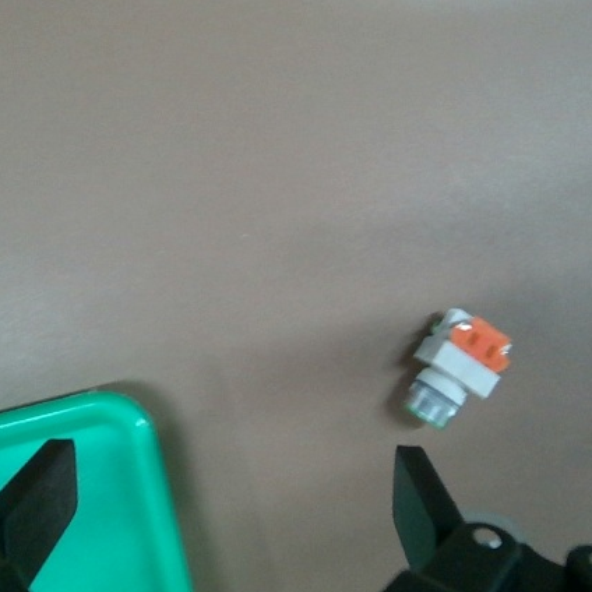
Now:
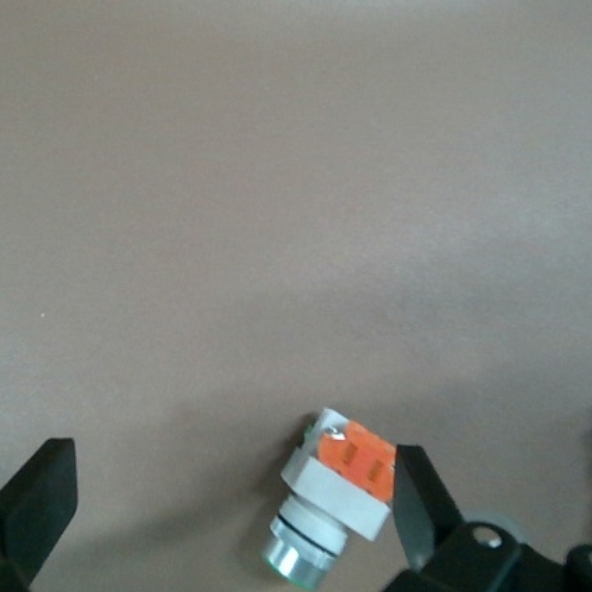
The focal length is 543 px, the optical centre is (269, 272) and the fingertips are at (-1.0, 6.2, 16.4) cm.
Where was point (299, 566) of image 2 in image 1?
[434, 412]
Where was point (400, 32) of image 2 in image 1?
[518, 11]
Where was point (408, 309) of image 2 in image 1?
[514, 237]
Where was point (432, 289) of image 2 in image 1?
[533, 222]
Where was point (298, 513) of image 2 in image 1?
[435, 378]
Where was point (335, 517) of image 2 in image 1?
[462, 381]
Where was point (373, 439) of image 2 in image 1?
[490, 329]
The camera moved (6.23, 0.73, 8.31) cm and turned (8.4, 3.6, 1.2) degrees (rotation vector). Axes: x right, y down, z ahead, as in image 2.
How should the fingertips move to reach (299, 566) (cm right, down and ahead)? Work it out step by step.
In image 1: (434, 412)
Lens distortion: small
With the camera's turn undone = (434, 412) rotated by (-8.4, -3.6, -1.2) degrees = (408, 494)
Shift in x = 408 - 299 = 109 px
Pixels from centre = 408 - 269 = 139 px
Depth = (focal length * move right - pixels from centre * move ahead) / shift = (543 * 6.23 - 139 * 8.31) / 109 = (3382.89 - 1155.09) / 109 = 2227.8 / 109 = 20.4 cm
Right of the camera = (x - centre x) * depth / focal length = (299 - 269) * 20.4 / 543 = 1.1 cm
Down from the camera = (y - centre y) * depth / focal length = (566 - 272) * 20.4 / 543 = 11.0 cm
From the fingertips = (right, down, depth) - fingertips = (1.1, 11.0, 20.4) - (-1.0, 6.2, 16.4) = (2.1, 4.8, 4.0) cm
Between the fingers? no
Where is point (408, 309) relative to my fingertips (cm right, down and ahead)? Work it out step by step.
In image 1: (514, 237)
Lens distortion: small
With the camera's turn undone = (514, 237) rotated by (-8.4, -3.6, -1.2) degrees = (474, 312)
Shift in x = 474 - 408 = 66 px
Pixels from centre = 474 - 269 = 205 px
Depth = (focal length * move right - pixels from centre * move ahead) / shift = (543 * 6.23 - 205 * 8.31) / 66 = (3382.89 - 1703.55) / 66 = 1679.34 / 66 = 25.4 cm
Right of the camera = (x - centre x) * depth / focal length = (408 - 269) * 25.4 / 543 = 6.5 cm
Down from the camera = (y - centre y) * depth / focal length = (309 - 272) * 25.4 / 543 = 1.7 cm
From the fingertips = (right, down, depth) - fingertips = (6.5, 1.7, 25.4) - (-1.0, 6.2, 16.4) = (7.5, -4.5, 9.0) cm
Between the fingers? no
